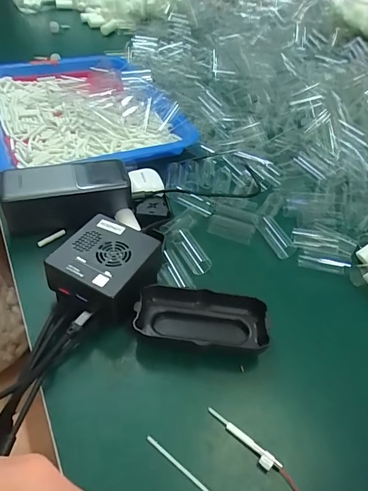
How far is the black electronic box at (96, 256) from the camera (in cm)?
33.6
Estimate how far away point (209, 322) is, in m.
0.316
